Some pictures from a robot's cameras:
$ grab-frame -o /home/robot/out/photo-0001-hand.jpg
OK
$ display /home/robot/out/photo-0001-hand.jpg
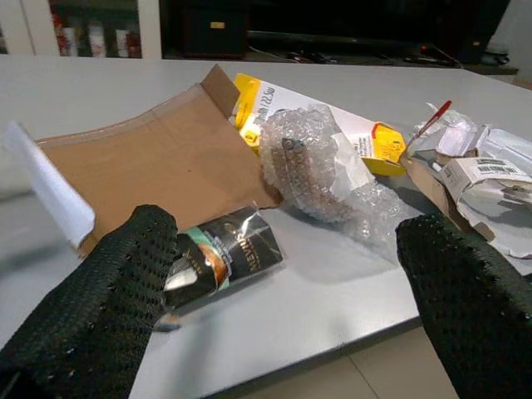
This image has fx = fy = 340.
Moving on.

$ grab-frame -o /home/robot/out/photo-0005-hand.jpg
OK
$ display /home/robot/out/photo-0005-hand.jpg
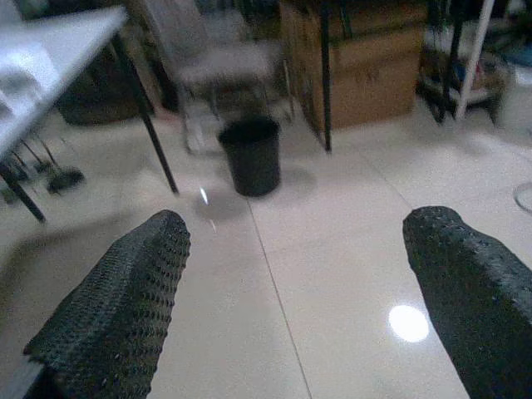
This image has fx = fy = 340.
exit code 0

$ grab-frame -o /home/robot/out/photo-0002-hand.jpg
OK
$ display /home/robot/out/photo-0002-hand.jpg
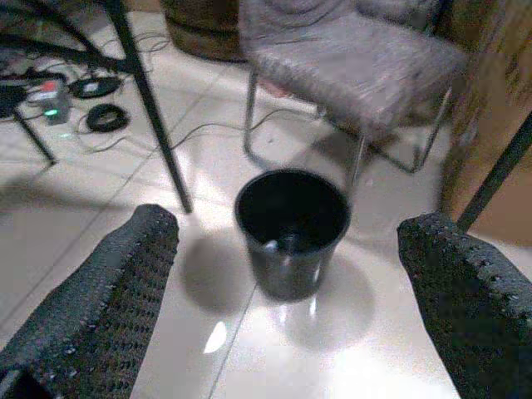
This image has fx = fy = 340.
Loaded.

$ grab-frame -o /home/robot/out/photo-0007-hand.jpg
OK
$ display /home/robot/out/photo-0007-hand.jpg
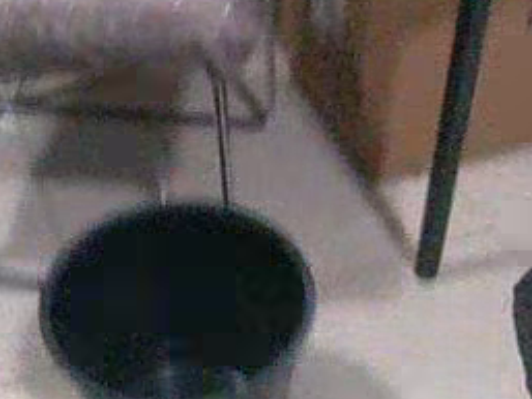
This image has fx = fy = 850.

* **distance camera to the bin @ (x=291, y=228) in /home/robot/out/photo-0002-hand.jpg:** 85.9 cm
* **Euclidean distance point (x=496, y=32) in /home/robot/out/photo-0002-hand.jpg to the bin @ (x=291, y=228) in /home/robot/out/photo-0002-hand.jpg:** 77.5 cm
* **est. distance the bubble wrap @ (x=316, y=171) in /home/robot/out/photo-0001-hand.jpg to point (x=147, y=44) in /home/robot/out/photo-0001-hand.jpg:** 94.6 cm
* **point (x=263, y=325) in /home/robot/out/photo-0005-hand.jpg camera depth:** 89.7 cm
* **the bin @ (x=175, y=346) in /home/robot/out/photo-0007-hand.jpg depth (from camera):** 88.3 cm
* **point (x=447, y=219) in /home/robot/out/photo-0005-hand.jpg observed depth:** 8.5 cm
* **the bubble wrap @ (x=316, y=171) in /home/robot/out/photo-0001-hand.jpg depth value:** 23.4 cm
